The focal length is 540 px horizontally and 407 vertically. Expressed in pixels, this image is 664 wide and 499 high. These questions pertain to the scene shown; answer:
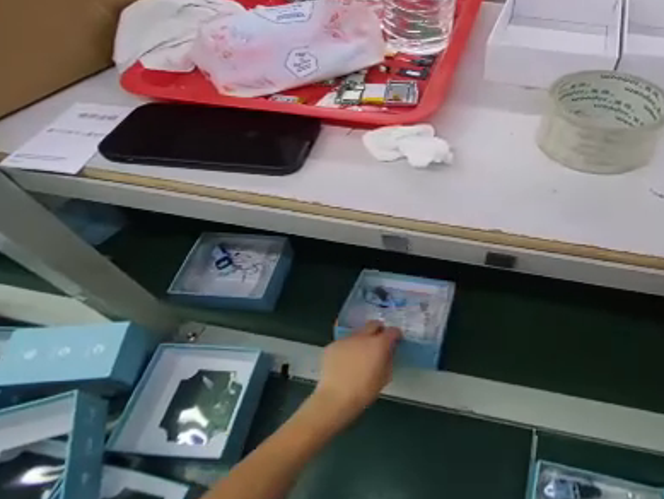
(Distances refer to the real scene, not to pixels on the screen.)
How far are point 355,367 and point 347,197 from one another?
0.974 ft

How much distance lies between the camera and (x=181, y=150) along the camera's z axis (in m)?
0.456

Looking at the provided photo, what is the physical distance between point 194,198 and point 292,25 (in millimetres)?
192

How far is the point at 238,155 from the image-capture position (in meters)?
0.447

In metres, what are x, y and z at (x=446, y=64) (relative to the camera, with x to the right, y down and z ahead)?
(0.096, -0.209, 0.429)

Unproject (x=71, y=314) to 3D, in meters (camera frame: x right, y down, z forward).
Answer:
(-0.377, 0.107, 0.981)

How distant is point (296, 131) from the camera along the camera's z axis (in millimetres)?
430

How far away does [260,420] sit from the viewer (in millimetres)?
794

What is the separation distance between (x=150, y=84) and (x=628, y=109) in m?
0.392

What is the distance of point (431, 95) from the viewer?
0.406 m

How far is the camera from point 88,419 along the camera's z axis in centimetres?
72.3

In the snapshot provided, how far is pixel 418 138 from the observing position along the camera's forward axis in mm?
380

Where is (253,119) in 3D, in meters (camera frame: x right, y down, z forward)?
(-0.065, -0.137, 0.436)

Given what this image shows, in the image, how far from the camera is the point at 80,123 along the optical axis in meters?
0.462

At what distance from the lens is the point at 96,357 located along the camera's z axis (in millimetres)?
736

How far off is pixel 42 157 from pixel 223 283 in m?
0.489
